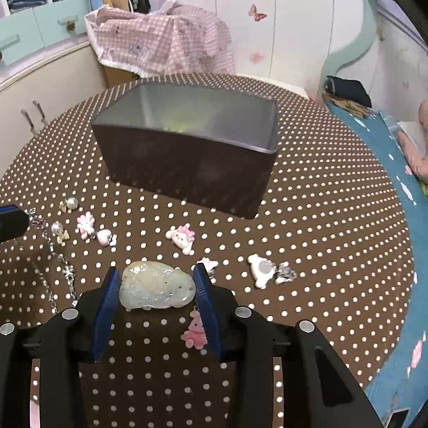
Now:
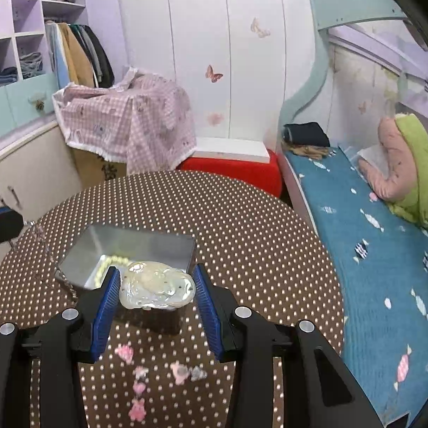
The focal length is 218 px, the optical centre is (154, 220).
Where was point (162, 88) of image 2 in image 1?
[203, 17]
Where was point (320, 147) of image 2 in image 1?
[361, 106]
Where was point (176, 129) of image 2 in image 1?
[217, 58]
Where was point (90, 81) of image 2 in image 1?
[126, 7]
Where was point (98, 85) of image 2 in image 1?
[134, 11]
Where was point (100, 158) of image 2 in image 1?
[135, 76]
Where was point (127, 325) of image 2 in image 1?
[183, 203]
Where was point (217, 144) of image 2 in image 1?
hidden
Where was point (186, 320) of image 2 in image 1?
[262, 203]
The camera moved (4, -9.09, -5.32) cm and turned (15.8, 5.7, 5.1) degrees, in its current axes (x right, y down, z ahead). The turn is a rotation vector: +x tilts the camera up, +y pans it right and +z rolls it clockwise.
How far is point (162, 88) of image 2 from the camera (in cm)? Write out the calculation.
Match in image 1: (203, 17)
Lens distortion: too large to triangulate
Depth ≈ 111.7 cm
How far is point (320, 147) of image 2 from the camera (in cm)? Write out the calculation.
Match in image 1: (361, 106)
Lens distortion: too large to triangulate
Depth ≈ 106.6 cm
